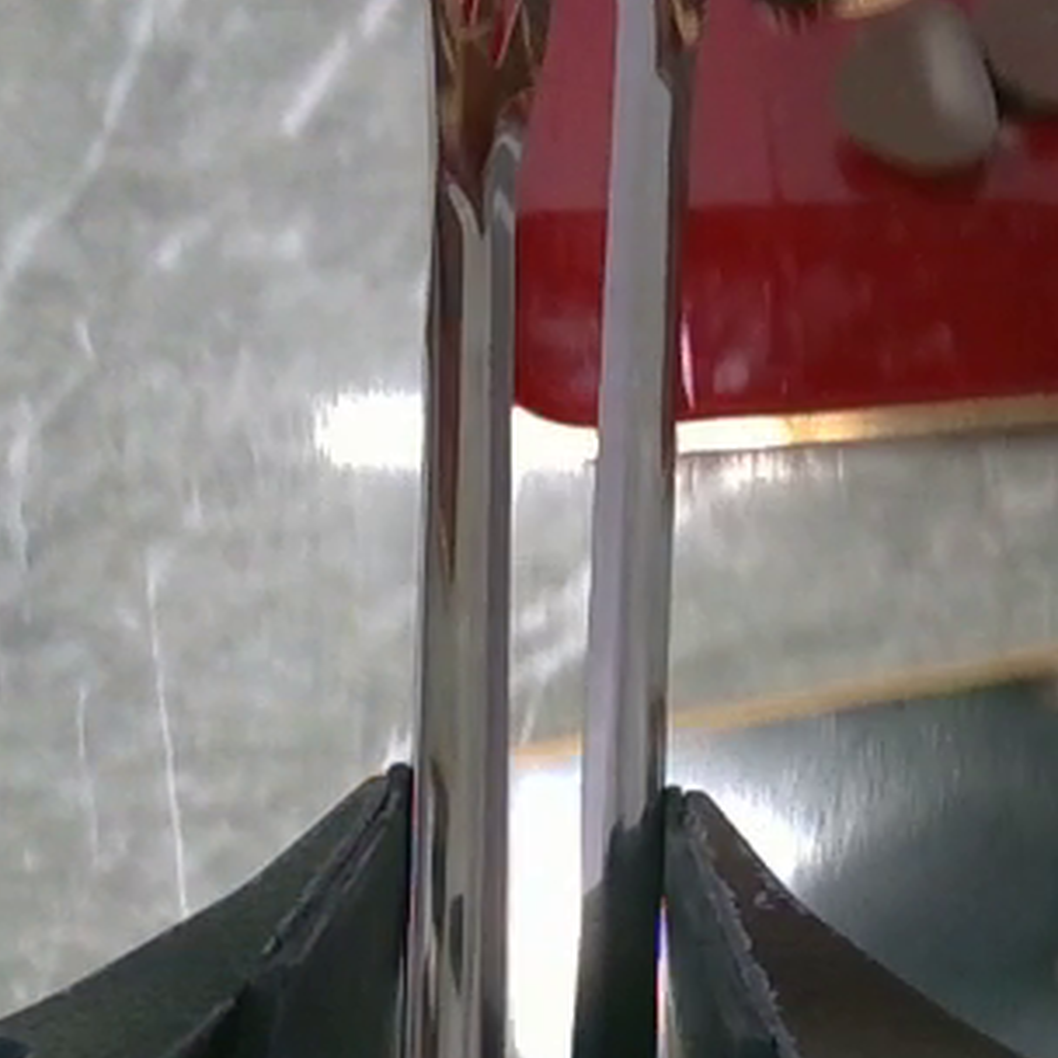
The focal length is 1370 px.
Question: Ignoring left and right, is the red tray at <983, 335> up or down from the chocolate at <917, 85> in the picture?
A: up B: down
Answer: B

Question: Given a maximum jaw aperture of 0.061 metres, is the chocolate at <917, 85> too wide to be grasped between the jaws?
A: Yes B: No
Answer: B

